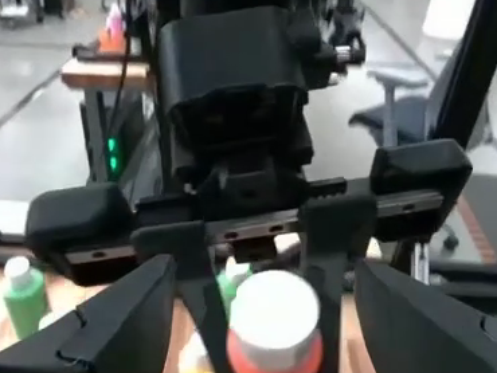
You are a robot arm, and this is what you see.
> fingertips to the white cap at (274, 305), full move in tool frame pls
right 1 centimeter, down 2 centimeters, forward 3 centimeters
